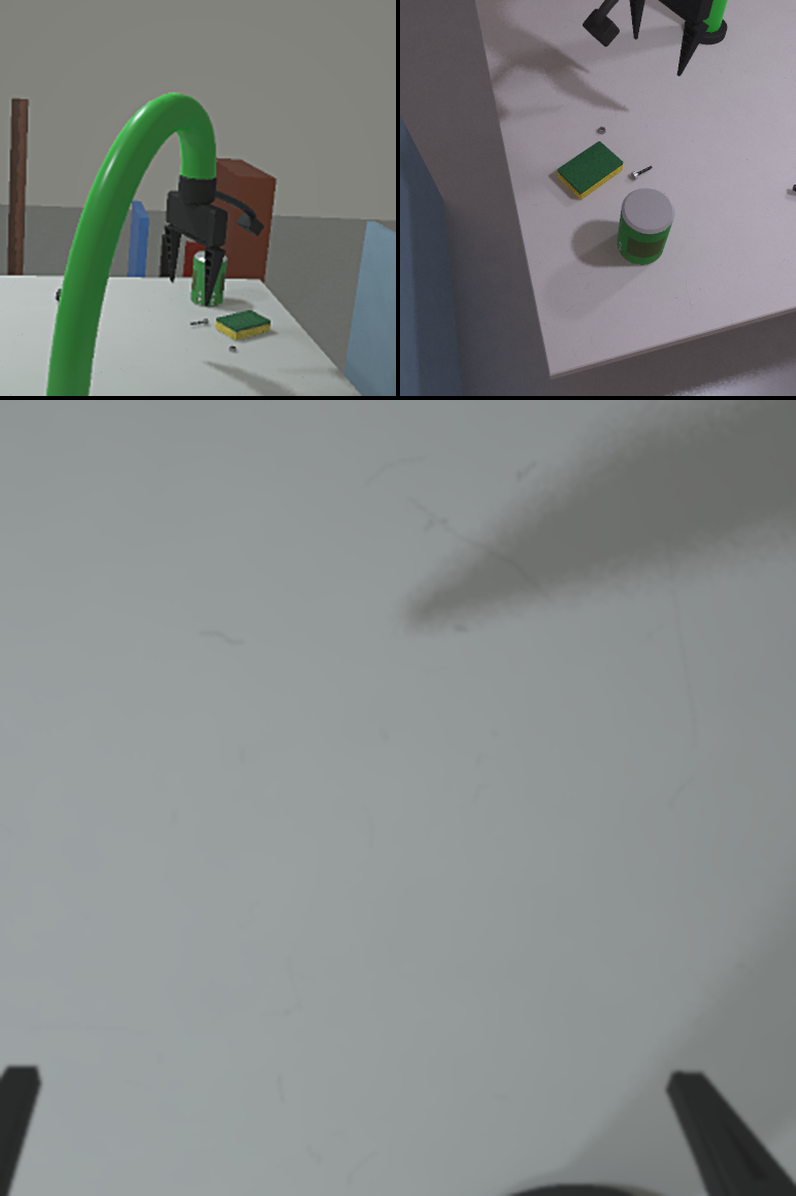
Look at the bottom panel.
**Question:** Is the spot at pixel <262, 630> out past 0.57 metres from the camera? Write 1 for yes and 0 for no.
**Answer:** 0

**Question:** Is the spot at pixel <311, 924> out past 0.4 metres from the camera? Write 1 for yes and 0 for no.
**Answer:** 0

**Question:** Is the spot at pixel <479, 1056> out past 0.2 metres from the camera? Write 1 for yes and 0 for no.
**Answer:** 1

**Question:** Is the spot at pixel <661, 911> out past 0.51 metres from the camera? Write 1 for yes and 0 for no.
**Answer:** 0

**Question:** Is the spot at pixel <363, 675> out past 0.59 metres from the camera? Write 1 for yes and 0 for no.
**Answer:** 0

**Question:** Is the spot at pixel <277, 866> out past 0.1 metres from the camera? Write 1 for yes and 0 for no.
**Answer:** 1

